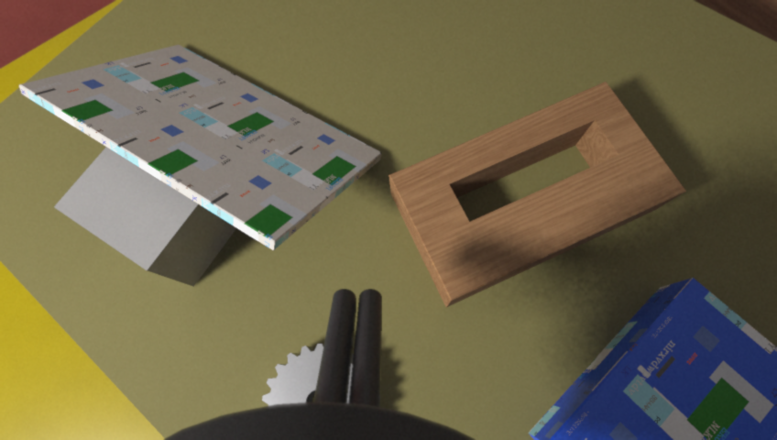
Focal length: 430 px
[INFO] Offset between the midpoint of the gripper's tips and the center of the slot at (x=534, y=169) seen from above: 10.4 centimeters
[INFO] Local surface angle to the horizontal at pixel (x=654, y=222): 0 deg
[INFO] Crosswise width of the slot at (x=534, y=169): 2.1 centimeters
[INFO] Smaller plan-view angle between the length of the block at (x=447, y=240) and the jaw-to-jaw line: 24 deg
